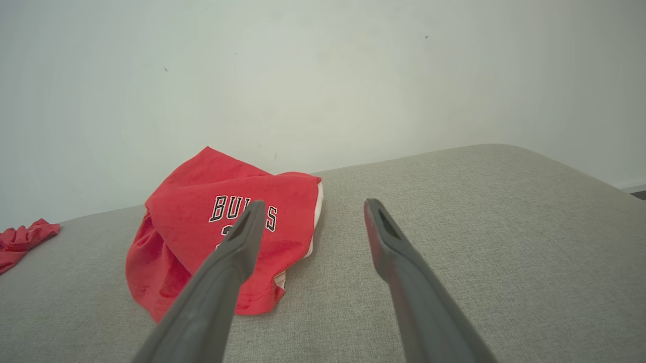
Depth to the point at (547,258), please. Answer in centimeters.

That's 21.1 centimeters.

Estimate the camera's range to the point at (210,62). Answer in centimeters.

I'd estimate 53.9 centimeters.

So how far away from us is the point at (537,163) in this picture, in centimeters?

Around 37.5 centimeters.

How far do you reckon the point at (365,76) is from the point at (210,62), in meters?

My estimate is 0.348 meters.

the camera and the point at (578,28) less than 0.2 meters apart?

No.

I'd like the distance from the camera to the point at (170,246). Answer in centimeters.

Roughly 21.6 centimeters.

